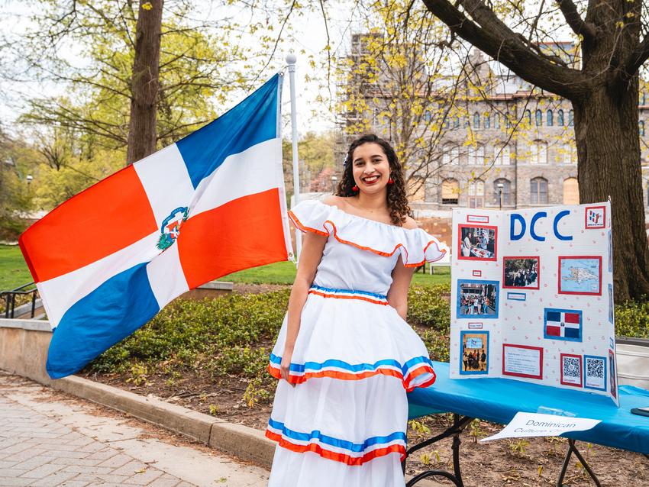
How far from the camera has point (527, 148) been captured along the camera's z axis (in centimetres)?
5597

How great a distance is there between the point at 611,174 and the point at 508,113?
2666 millimetres

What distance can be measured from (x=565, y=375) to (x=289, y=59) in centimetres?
333

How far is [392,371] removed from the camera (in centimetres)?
257

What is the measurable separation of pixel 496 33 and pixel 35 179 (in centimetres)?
5372

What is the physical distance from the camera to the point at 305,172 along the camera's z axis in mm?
57719

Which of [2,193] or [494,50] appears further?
[2,193]

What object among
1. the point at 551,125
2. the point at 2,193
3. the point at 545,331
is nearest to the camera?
the point at 545,331

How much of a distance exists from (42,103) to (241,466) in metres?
12.5

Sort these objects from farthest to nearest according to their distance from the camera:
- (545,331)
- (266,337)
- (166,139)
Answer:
(166,139)
(266,337)
(545,331)

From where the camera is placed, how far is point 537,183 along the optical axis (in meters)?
55.9

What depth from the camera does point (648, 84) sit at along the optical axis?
39.5 feet

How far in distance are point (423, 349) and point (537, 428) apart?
0.88 meters

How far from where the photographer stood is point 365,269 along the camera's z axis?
2.82 m

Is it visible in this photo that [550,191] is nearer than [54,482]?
No

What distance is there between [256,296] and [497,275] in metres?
9.43

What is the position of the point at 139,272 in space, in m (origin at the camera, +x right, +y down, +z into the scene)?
(-1.43, 0.23, 4.30)

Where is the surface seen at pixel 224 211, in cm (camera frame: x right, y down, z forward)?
(-85, -28, 472)

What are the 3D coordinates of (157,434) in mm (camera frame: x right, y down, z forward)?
(-1520, 1742, 5055)

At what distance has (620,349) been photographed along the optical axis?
123 inches

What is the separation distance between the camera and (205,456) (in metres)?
4.49

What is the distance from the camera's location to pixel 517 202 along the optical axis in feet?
181
